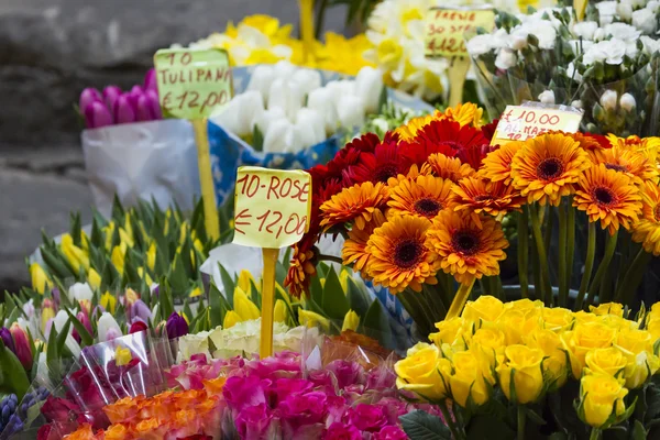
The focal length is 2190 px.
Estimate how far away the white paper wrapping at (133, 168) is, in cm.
432.3
